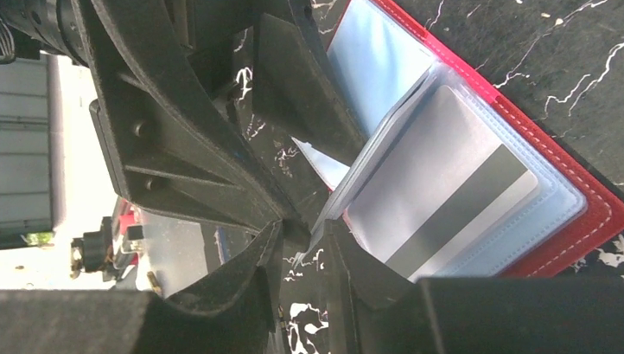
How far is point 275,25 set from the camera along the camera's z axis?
0.579 ft

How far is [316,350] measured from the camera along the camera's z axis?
0.249 metres

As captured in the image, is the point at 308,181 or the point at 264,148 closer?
the point at 308,181

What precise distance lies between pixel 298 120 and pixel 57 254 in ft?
3.489

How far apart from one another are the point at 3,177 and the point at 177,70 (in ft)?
7.877

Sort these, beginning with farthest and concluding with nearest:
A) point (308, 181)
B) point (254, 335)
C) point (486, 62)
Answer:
point (308, 181) → point (486, 62) → point (254, 335)

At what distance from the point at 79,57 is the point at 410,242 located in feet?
0.554

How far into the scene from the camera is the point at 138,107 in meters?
0.138

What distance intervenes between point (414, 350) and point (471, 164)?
0.117 m

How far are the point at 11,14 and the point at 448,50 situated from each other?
0.193 meters

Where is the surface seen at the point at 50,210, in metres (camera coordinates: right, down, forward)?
(-1.407, 0.181, 1.979)

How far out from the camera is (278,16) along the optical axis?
0.173 metres

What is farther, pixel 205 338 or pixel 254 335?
pixel 254 335

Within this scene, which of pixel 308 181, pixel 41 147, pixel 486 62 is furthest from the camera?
pixel 41 147

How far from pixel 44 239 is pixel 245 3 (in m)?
2.337

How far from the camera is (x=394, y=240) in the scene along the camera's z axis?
170mm

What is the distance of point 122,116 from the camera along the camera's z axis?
0.134 metres

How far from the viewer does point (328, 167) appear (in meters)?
0.223

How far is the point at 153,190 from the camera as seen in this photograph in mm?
164

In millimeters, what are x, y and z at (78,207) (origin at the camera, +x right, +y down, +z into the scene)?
(-1300, 168, 2050)

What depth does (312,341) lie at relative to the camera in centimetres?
25.4

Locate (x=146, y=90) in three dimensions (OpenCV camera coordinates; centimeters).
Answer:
(-5.7, -3.0, 12.9)

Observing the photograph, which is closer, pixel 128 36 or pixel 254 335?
pixel 254 335
